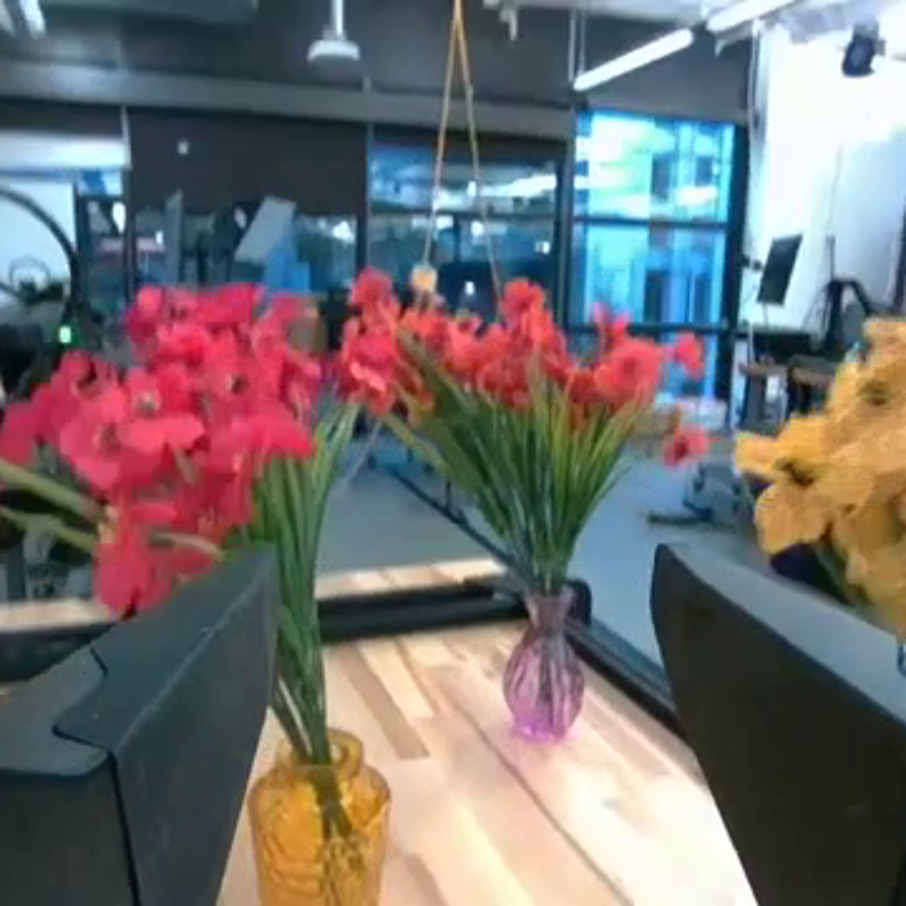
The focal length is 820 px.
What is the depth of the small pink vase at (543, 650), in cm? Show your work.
Actual span ≈ 10.9 cm
Edge pixels: (543, 595), (543, 741)
Apparent span = 741 - 595 = 146 px
Distance from the camera = focal length * actual span / apparent span = 820 * 10.9 / 146 = 61.2 cm
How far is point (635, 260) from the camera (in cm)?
472.3
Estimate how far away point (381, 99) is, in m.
4.294
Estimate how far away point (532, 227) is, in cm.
461.9
